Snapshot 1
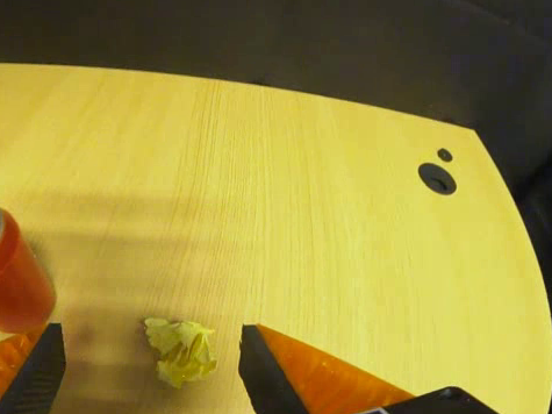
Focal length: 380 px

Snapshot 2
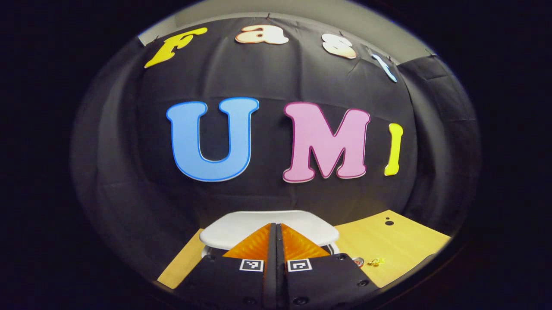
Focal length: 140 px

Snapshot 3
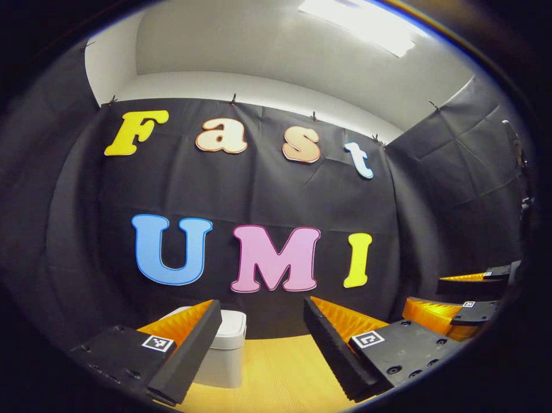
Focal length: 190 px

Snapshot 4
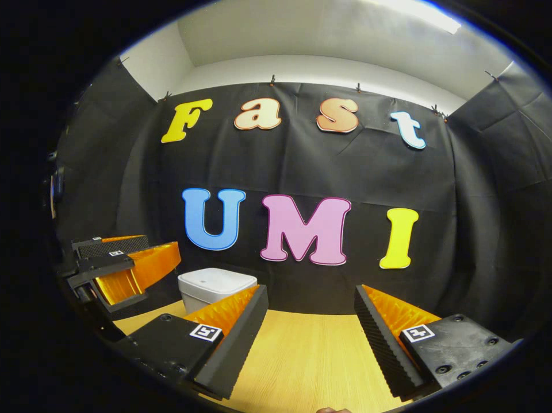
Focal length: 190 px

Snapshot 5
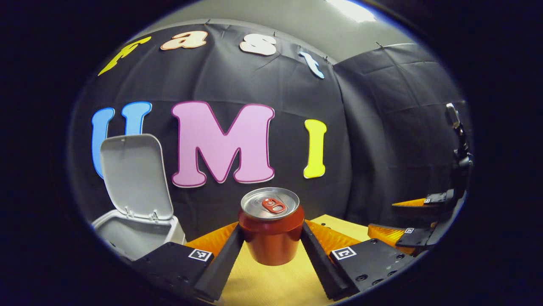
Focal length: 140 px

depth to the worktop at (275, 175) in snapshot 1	38.8 cm
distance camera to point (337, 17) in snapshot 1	38.2 cm
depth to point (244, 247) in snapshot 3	67.8 cm
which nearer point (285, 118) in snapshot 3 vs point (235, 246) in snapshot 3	point (235, 246) in snapshot 3
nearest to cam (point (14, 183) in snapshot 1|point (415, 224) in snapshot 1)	point (14, 183) in snapshot 1
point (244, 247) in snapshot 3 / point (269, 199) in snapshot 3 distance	24.3 cm
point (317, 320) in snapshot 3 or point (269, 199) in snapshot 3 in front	point (317, 320) in snapshot 3
